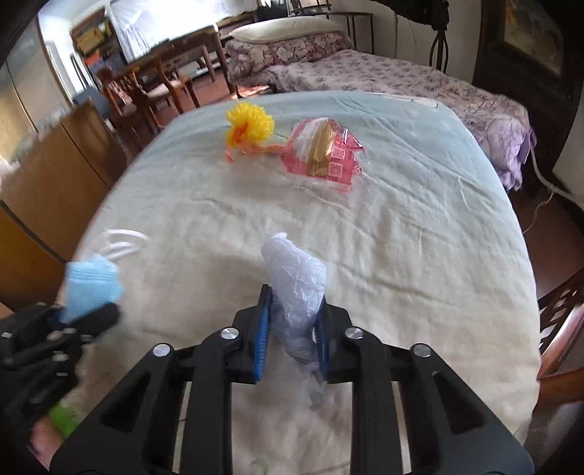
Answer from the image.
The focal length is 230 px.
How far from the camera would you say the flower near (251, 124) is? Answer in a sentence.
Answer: The camera is 189 millimeters from the flower near (251, 124).
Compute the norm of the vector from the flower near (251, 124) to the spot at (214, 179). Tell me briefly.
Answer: Around 62 millimeters.
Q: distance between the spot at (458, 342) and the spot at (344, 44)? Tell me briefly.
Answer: Straight line: 1680 millimeters.
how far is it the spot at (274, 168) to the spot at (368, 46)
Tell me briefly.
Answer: About 1855 millimeters.
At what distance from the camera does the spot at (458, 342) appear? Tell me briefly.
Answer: Estimated at 90 millimeters.
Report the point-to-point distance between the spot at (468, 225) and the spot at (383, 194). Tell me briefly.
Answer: Around 72 millimeters, point to point.
